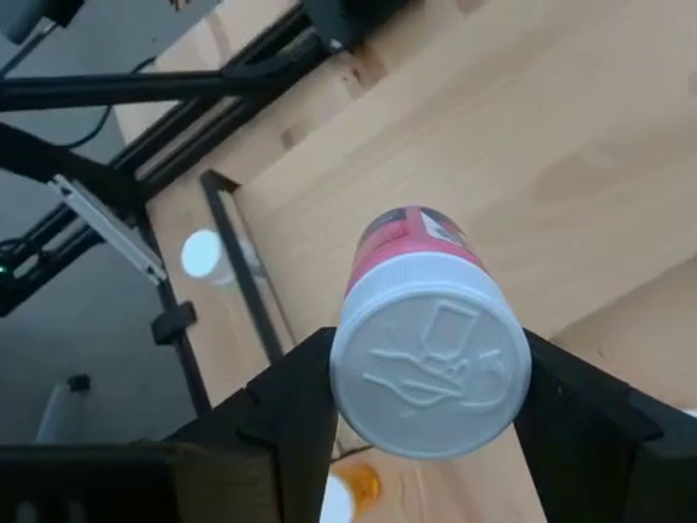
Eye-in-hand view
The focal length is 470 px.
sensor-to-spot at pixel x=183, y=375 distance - 52.6 cm.
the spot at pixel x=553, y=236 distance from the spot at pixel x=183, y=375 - 42.6 cm.
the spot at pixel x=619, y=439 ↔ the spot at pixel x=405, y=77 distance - 28.5 cm.
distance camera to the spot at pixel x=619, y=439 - 6.0 cm.
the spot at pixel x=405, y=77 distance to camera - 30.6 cm.
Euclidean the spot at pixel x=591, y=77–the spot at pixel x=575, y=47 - 2.2 cm.
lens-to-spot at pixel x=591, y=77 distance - 25.4 cm.
